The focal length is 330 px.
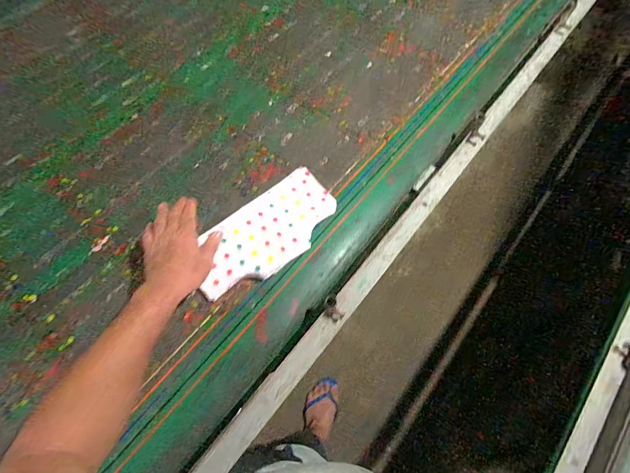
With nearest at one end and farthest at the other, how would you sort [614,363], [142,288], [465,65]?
[142,288], [614,363], [465,65]

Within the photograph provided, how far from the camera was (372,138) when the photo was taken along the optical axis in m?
0.760

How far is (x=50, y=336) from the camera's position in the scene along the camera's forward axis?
1.864ft

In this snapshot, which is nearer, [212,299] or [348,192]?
[212,299]

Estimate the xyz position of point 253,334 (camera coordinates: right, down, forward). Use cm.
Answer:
(-10.7, 17.1, 58.4)

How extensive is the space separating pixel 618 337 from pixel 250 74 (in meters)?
0.952

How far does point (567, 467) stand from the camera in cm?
50.5

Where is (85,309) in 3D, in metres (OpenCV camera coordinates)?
(-0.408, 0.129, 0.597)

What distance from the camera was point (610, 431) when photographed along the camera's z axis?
0.520 m

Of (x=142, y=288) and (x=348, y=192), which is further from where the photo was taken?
(x=348, y=192)

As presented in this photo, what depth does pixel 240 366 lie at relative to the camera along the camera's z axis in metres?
0.568

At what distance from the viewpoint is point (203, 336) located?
22.89 inches

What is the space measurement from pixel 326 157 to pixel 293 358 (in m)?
0.420

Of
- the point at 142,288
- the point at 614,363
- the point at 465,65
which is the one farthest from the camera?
the point at 465,65

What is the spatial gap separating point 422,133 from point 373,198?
0.216m

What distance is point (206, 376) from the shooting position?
1.832 feet

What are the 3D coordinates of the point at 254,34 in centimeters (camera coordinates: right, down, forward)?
(-16.6, -55.1, 91.4)

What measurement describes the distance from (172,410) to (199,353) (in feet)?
0.301

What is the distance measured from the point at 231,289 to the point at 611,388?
25.74 inches

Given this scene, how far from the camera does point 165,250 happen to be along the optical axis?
0.525m

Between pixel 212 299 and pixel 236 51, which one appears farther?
pixel 236 51

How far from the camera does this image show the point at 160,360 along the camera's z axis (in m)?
0.561

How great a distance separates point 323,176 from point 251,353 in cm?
37.8
